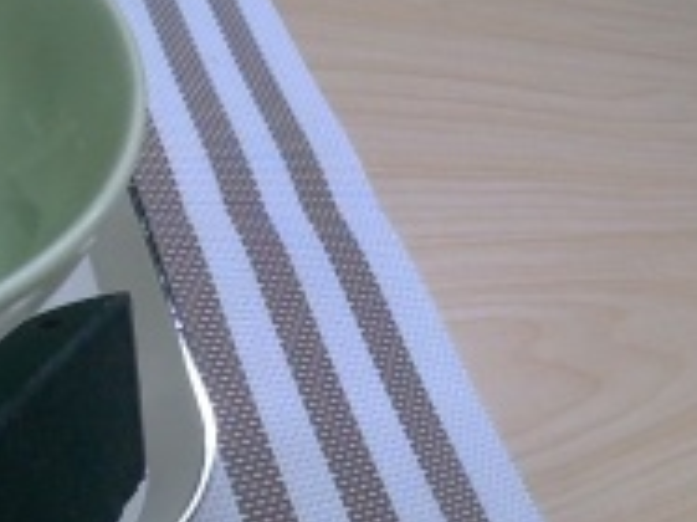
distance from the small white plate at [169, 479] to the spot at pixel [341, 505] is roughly 40 mm
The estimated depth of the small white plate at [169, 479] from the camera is 150 mm.
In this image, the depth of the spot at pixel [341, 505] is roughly 172 mm.
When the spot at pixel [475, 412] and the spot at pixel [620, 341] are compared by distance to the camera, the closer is the spot at pixel [475, 412].
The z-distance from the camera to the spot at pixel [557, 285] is 252 mm.
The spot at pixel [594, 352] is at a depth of 238 mm.
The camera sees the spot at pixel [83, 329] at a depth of 82 mm.
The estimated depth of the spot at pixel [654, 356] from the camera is 248 mm.
